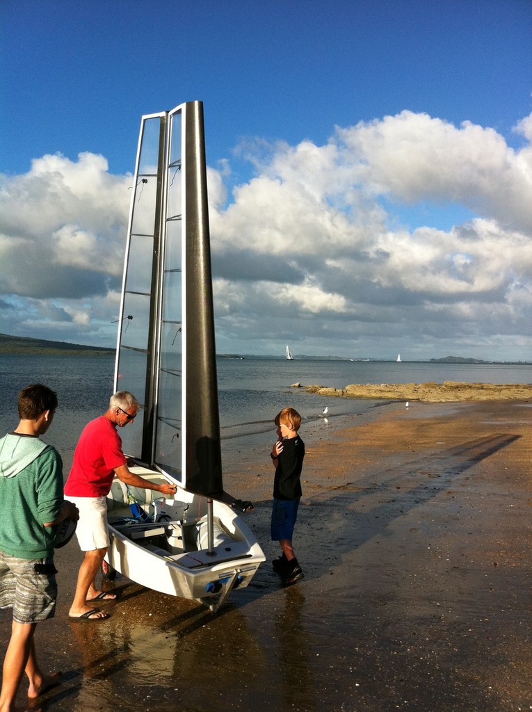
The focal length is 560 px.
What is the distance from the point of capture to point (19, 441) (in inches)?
123

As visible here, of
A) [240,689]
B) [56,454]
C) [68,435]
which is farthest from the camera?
[68,435]

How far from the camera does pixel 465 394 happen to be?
38.2 metres

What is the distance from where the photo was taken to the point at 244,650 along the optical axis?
4.29 meters

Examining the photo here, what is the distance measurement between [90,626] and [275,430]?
18.0 metres

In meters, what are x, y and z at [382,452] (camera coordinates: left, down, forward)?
(-2.95, 2.47, 14.33)

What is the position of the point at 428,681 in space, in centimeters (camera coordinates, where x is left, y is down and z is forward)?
(-111, 222, 384)

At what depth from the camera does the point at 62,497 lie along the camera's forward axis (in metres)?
3.17

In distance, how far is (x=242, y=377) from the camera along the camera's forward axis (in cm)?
7612

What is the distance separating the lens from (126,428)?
6.15 meters

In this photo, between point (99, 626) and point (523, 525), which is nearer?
point (99, 626)

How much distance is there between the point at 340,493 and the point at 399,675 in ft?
19.1

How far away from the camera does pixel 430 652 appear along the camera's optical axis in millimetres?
4223

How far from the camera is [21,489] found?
3.12 metres

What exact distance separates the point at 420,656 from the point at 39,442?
10.3 ft

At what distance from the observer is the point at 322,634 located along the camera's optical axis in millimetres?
4543

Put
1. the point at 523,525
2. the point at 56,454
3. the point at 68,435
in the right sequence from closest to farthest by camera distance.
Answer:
the point at 56,454, the point at 523,525, the point at 68,435

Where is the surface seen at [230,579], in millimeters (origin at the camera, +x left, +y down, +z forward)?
(285, 1798, 4531)

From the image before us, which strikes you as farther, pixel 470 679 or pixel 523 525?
pixel 523 525

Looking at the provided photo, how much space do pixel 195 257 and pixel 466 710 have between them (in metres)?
3.82

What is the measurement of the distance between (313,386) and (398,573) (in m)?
45.1

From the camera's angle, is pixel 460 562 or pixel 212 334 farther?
pixel 460 562

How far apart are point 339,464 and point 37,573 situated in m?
10.1
